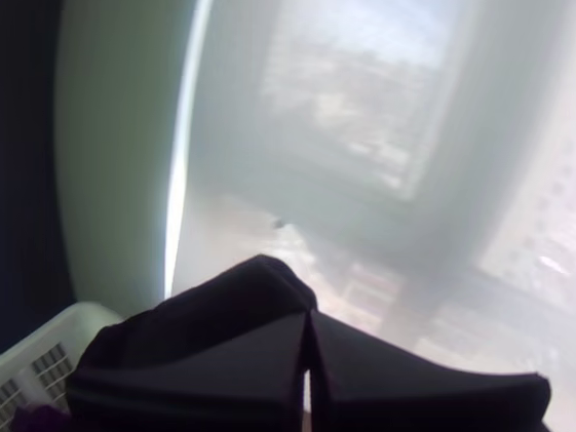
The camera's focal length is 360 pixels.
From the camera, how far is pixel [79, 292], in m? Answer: Around 1.200 m
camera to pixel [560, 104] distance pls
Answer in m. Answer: Around 0.382 m
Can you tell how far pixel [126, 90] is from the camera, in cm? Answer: Around 72.4 cm
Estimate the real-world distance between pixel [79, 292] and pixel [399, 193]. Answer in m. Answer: Around 1.242 m
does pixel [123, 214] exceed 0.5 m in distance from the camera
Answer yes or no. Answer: Yes
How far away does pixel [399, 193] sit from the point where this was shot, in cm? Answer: Around 54.5 cm
